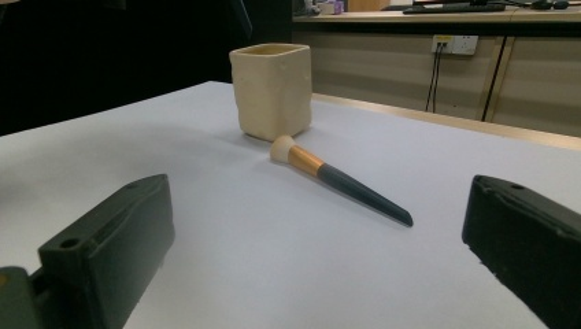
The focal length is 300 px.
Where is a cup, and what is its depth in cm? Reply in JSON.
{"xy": [272, 65], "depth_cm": 32.6}
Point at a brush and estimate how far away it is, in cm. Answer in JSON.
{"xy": [287, 154], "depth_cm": 32.2}
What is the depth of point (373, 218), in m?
0.24
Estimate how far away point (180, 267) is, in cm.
20.8
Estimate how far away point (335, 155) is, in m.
0.34
